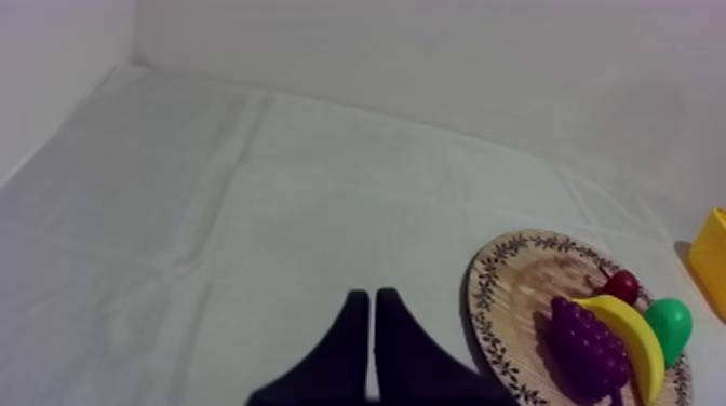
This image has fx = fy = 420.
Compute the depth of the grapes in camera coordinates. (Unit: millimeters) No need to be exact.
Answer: ~312 millimetres
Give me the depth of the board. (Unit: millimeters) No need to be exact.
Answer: ~407 millimetres
